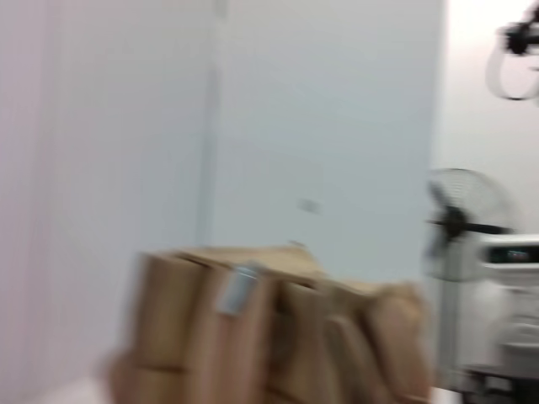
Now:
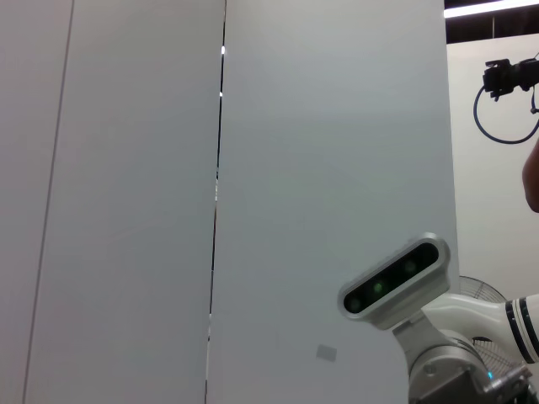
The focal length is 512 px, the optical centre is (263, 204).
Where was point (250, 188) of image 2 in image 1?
[261, 55]
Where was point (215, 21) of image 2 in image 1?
out of view
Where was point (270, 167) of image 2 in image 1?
[281, 35]
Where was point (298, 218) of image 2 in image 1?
[302, 87]
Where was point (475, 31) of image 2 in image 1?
out of view
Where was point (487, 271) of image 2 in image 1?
[501, 167]
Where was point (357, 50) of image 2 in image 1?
out of view
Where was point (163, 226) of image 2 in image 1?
[175, 82]
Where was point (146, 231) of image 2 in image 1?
[158, 84]
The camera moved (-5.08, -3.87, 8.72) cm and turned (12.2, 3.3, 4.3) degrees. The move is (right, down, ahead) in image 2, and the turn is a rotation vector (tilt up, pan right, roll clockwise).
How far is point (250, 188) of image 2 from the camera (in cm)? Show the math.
Same point in image 1: (261, 55)
Lens distortion: small
With the camera's turn undone = (261, 55) rotated by (-12.2, -3.3, -4.3) degrees = (225, 169)
Parallax in x = 225 - 250 = -25 px
Pixels from centre = 225 - 263 = -38 px
Depth = (focal length · move right - pixels from centre · move ahead) / parallax = (512 · (-5.08) - (-38) · 8.72) / (-25) = (-2600.96 - (-331.36)) / (-25) = -2269.6 / (-25) = 90.8 cm
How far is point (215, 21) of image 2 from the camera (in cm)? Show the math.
Same point in image 1: out of view, so can't triangulate
Depth by eye ≈ 98.9 cm
